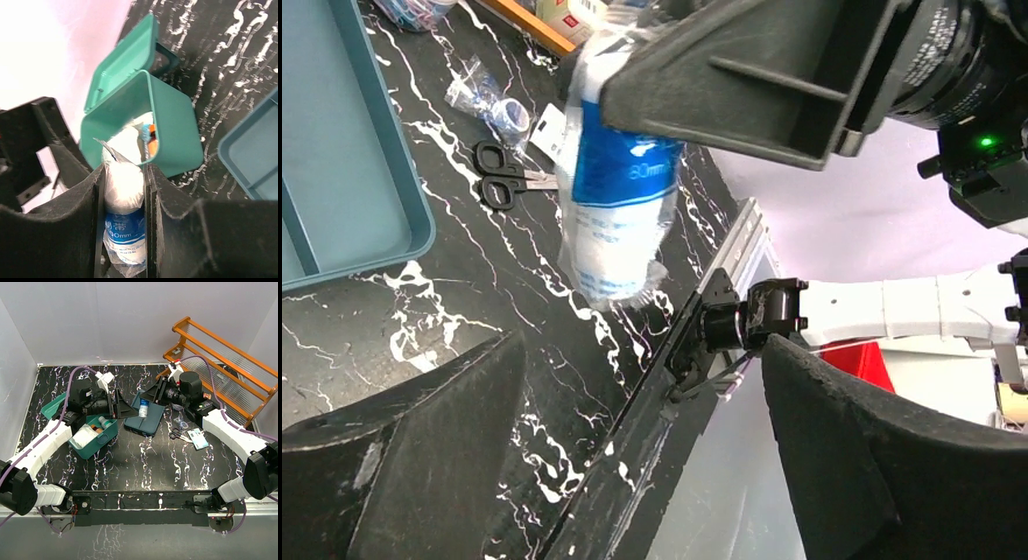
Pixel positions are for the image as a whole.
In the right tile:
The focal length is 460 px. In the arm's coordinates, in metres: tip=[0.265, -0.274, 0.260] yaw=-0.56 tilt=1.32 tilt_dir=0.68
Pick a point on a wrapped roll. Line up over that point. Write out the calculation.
Wrapped roll: pixel (615, 198)
Where the gripper would land: (354, 375)
Offset right in the image ≈ -0.017 m, after correcting for the viewing angle (in raw pixels, the point is right of the landing spot)
Offset up in the image ≈ 0.044 m
Image right, in the arm's axes = (cos(yaw), sin(yaw)) = (cos(-0.56), sin(-0.56)) = (0.847, -0.531)
Image up, in the arm's axes = (-sin(yaw), cos(yaw)) = (0.531, 0.847)
Move = offset right * image right + offset up * image up = -0.017 * (0.847, -0.531) + 0.044 * (0.531, 0.847) = (0.009, 0.046) m
New position = tip + move = (0.265, -0.274) + (0.009, 0.046) = (0.274, -0.228) m
Distance to move = sqrt(0.009^2 + 0.046^2) = 0.047 m
Lined up before moving (within 0.02 m)? 0.047 >= 0.02, so no
